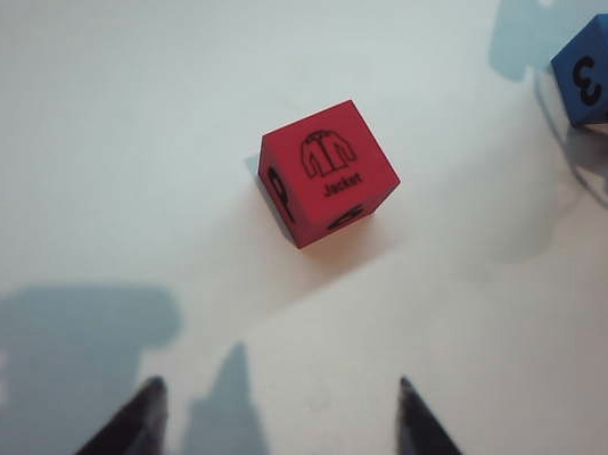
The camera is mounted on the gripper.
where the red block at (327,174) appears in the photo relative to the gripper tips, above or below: Above.
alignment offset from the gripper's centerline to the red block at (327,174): 0.006 meters right, 0.034 meters down.
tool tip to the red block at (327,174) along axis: 0.157 meters.
